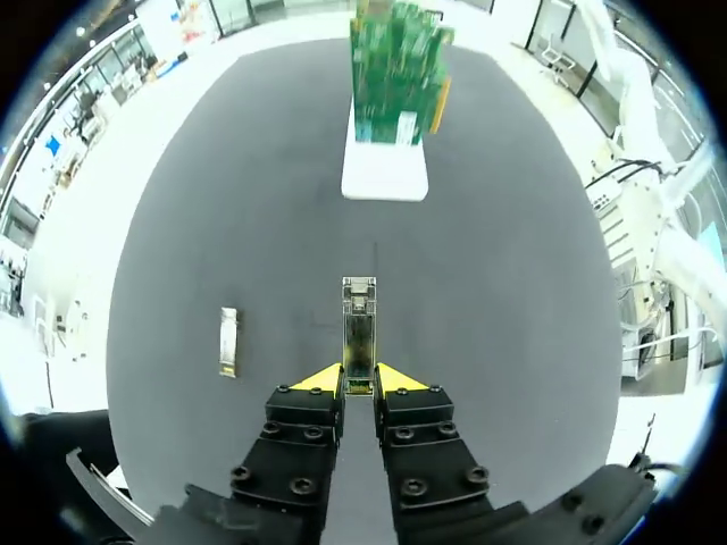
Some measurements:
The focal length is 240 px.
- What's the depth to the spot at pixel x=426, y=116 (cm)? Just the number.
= 15.3
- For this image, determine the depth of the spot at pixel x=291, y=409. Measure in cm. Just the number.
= 7.7
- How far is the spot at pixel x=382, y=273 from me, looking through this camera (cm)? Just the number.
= 19.3
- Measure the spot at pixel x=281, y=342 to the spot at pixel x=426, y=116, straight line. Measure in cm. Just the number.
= 21.3
